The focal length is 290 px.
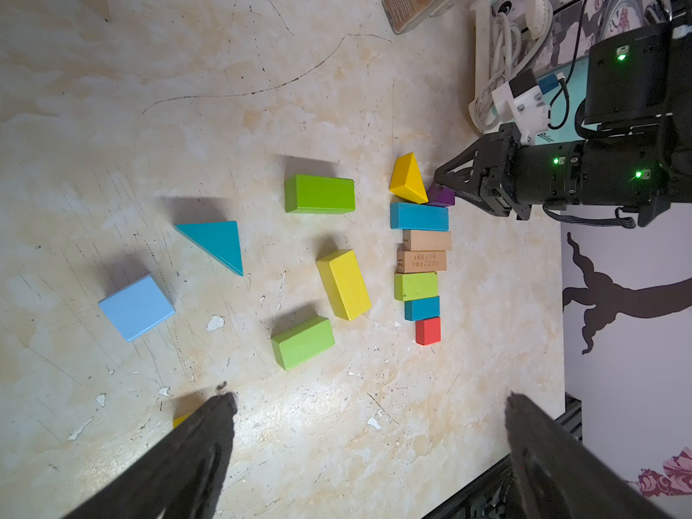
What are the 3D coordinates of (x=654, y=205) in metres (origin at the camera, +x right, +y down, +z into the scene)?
(0.241, -0.040, 0.209)

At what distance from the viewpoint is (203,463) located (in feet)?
0.286

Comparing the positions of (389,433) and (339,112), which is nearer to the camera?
(339,112)

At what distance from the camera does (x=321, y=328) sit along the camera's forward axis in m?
0.271

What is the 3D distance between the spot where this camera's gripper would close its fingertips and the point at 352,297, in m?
0.186

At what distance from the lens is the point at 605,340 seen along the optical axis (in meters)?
0.596

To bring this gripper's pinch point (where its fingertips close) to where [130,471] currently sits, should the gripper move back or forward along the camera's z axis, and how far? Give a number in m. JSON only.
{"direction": "back", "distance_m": 0.027}

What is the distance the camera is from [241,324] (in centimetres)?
25.8

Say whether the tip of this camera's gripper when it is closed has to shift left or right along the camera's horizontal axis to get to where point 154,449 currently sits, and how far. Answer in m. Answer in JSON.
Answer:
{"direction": "left", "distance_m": 0.053}

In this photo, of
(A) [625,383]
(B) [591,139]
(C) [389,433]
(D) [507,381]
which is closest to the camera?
(B) [591,139]

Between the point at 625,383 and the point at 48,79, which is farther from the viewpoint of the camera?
the point at 625,383

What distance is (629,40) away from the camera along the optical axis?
7.83 inches

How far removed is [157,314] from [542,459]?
0.714 ft

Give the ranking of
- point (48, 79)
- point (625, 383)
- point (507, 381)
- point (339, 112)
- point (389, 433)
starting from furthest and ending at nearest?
point (625, 383) > point (507, 381) > point (389, 433) > point (339, 112) > point (48, 79)

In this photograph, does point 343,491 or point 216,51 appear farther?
point 343,491

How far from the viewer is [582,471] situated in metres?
0.063

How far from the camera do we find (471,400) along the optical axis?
0.427 meters

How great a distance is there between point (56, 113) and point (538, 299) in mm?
676

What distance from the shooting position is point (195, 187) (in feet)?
0.783

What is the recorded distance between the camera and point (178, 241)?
233 millimetres

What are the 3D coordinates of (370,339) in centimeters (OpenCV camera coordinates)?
(2.9, 8.5, 33.1)

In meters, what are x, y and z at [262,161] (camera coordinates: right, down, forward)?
(-0.075, -0.084, 0.266)

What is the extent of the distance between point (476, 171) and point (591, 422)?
67.7 centimetres

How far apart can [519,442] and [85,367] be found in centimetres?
25.6

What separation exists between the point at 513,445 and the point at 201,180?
0.254 m

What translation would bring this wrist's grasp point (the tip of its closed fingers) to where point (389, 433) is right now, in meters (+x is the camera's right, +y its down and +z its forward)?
(0.046, 0.144, 0.249)

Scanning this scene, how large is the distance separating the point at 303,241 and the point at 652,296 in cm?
69.2
